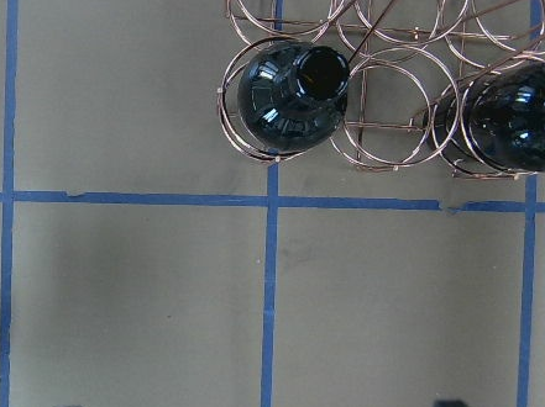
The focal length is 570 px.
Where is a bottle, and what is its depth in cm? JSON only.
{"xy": [295, 83], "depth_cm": 27.3}
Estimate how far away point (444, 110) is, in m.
0.472
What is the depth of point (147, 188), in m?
0.529
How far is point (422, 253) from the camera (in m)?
0.528
